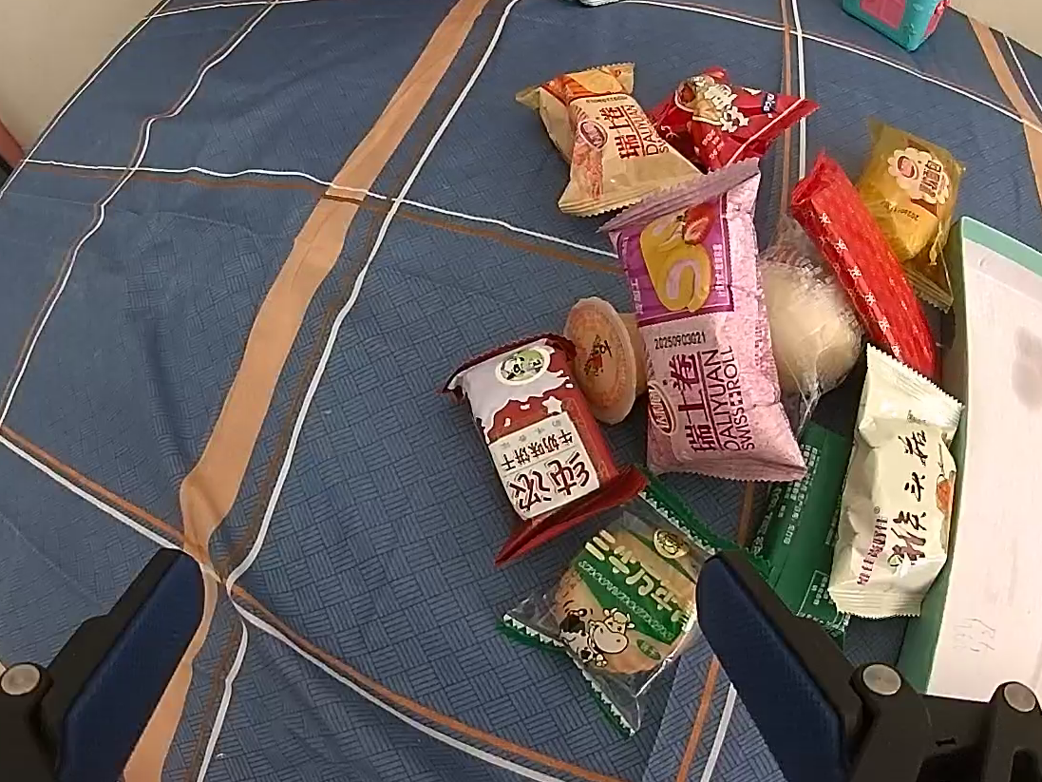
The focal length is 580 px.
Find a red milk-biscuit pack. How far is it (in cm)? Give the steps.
Pixel: (540, 448)
Edge pixels: (484, 353), (573, 525)
Size in pixels = √((573 − 484)² + (525 − 353)²) = 194 px
True size ≈ 7.3 cm
Distance = focal length × true size / size in pixels = 580 × 7.3 / 194 = 21.8 cm
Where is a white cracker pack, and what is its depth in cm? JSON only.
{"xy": [897, 486], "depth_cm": 14.8}
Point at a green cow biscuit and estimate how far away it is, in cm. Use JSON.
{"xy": [616, 605], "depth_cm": 17.9}
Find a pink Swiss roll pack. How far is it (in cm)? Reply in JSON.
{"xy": [711, 344], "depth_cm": 16.5}
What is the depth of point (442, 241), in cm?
27.6
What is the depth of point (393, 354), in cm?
25.7
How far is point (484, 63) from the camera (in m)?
0.325
